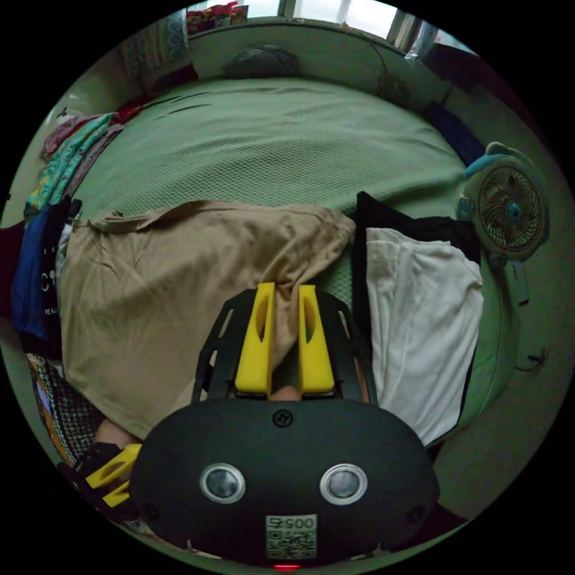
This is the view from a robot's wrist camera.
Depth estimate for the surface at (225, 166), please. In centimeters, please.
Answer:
23.5 cm
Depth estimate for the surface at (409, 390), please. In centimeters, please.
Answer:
15.6 cm
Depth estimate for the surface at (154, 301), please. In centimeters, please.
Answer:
18.0 cm
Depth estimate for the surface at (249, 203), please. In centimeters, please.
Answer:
22.7 cm
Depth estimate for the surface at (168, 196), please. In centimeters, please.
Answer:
21.7 cm
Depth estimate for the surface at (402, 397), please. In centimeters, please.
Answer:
15.3 cm
